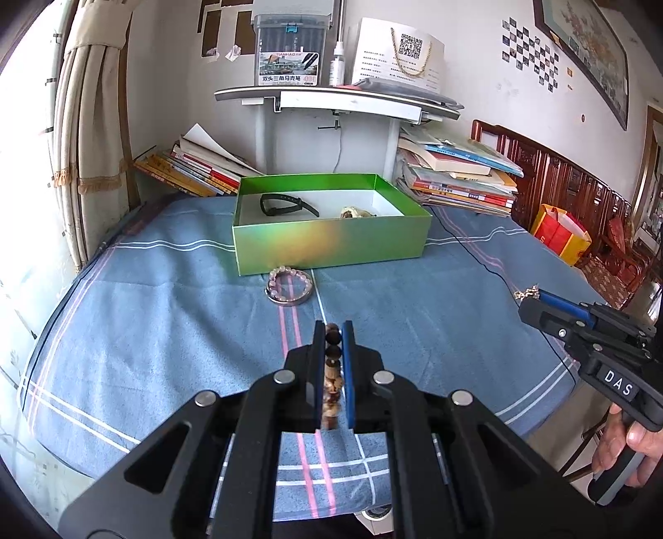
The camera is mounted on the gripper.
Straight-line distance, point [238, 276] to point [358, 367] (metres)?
Roughly 0.273 metres.
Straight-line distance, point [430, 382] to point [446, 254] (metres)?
Roughly 0.253 metres.
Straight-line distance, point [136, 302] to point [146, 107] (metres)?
Roughly 0.516 metres.
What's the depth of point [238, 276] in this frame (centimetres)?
Roughly 32.0 centimetres.
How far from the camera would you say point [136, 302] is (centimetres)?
Roughly 25.7 centimetres.
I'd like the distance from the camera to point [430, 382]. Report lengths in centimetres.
Roughly 21.3 centimetres.
